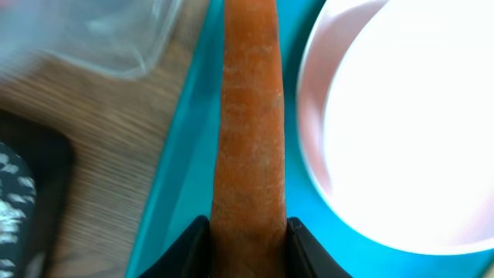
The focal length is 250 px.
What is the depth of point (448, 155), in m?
0.156
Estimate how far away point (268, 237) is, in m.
0.079
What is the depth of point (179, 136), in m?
0.143
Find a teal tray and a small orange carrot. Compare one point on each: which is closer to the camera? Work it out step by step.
Teal tray: pixel (181, 195), depth ≈ 16.4 cm
Small orange carrot: pixel (249, 209), depth ≈ 8.0 cm
Compare the depths: 8.0 < 16.4
Answer: small orange carrot
